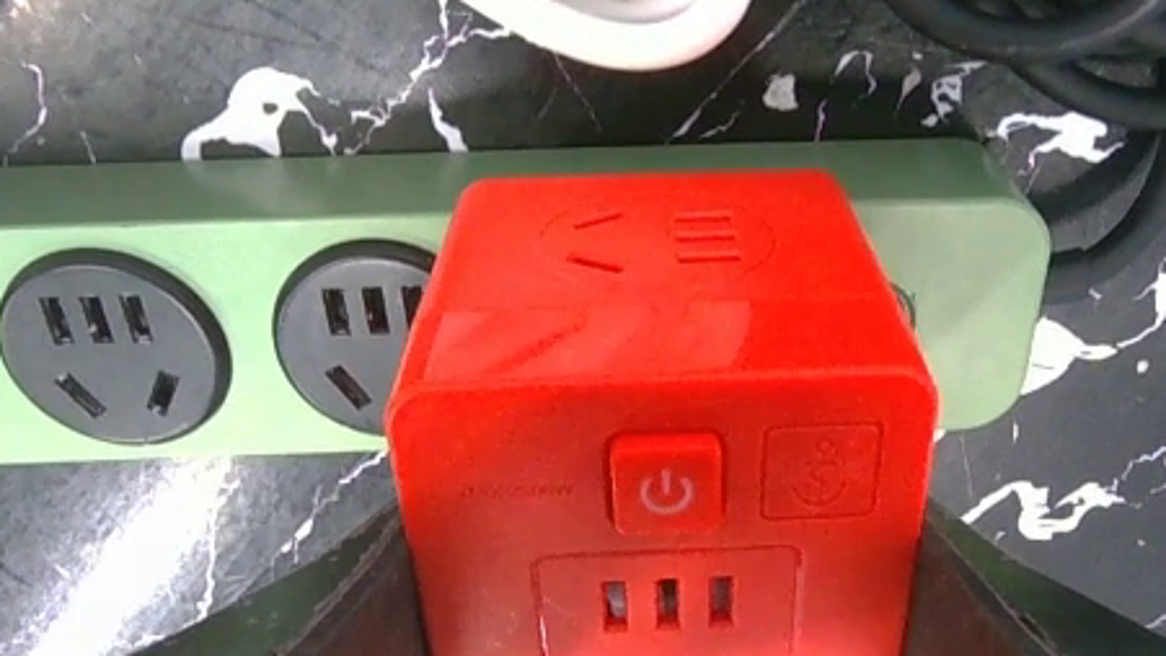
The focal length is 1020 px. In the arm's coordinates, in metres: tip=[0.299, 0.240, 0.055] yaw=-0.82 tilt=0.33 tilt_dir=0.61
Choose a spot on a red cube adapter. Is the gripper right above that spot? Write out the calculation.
Red cube adapter: at (660, 411)
Going straight down, the gripper lands at: (667, 496)
Gap right in the picture ~ -0.001 m
Gap up in the picture ~ 0.034 m
Picture right, in the arm's axes = (cos(yaw), sin(yaw)) = (cos(-0.82), sin(-0.82)) = (0.682, -0.731)
Picture up, in the arm's axes = (-sin(yaw), cos(yaw)) = (0.731, 0.682)
Move = gap right * picture right + gap up * picture up = -0.001 * (0.682, -0.731) + 0.034 * (0.731, 0.682) = (0.024, 0.024) m
Goal = tip + move = (0.299, 0.240) + (0.024, 0.024) = (0.323, 0.264) m
Distance to move = sqrt(0.024**2 + 0.024**2) = 0.034 m
Lined up (within 0.02 m)? 0.034 >= 0.02, so no
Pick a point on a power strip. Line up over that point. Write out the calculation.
Power strip: at (179, 308)
Going straight down, the gripper lands at: (667, 496)
Gap right in the picture ~ -0.077 m
Gap up in the picture ~ 0.019 m
Picture right, in the arm's axes = (cos(yaw), sin(yaw)) = (cos(-0.82), sin(-0.82)) = (0.682, -0.731)
Picture up, in the arm's axes = (-sin(yaw), cos(yaw)) = (0.731, 0.682)
Move = gap right * picture right + gap up * picture up = -0.077 * (0.682, -0.731) + 0.019 * (0.731, 0.682) = (-0.039, 0.069) m
Goal = tip + move = (0.299, 0.240) + (-0.039, 0.069) = (0.260, 0.309) m
Distance to move = sqrt((-0.039)**2 + 0.069**2) = 0.079 m
Lined up before moving (within 0.02 m)? 0.079 >= 0.02, so no
